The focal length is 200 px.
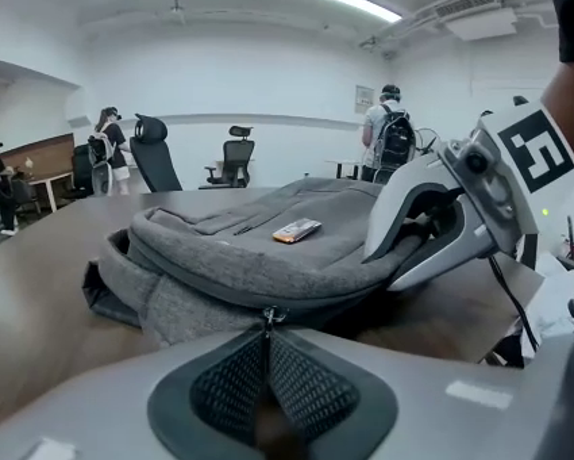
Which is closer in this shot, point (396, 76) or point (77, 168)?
point (77, 168)

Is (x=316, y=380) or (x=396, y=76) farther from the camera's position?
(x=396, y=76)

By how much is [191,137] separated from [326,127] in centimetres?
242.5

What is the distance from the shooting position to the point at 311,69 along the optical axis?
3.053 meters

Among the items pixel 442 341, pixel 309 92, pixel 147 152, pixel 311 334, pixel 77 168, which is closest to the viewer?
pixel 311 334

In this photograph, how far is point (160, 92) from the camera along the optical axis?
7.963ft

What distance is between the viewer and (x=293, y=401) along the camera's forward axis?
0.081 meters

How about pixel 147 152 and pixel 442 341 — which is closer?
pixel 442 341

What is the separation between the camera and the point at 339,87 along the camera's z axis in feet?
10.980

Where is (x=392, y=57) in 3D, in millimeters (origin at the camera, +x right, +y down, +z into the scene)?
(2326, -3618, 3359)

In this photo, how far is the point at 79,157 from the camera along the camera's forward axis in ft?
7.107

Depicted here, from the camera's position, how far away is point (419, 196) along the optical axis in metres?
0.162

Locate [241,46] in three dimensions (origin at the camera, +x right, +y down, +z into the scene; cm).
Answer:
(-65.8, -292.2, 253.7)

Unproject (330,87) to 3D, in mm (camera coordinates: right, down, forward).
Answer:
(838, -2598, 3290)

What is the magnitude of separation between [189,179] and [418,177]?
11.827 feet

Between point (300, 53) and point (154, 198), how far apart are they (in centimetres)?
377.2

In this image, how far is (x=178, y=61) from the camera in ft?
7.626

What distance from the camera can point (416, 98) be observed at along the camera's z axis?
3.097 metres

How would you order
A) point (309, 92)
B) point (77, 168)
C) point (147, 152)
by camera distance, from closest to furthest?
point (147, 152) < point (77, 168) < point (309, 92)

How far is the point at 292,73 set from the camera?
298.9 centimetres

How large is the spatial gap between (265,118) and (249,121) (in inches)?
11.17

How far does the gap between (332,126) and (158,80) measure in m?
3.113

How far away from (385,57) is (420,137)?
82.48 inches
